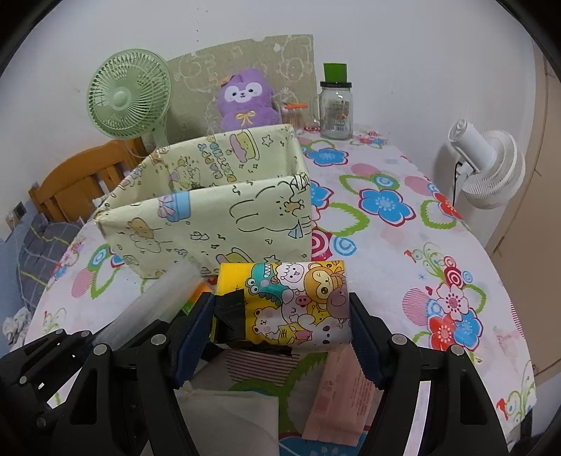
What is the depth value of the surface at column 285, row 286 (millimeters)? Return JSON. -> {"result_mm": 113}
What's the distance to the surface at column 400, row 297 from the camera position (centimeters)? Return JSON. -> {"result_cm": 16.8}
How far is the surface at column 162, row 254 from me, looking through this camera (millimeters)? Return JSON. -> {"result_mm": 177}
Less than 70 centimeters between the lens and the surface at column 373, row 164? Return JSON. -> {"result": true}
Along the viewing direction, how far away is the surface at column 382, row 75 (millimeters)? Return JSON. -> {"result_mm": 426}
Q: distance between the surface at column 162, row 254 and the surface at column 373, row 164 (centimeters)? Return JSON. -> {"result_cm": 36.4}
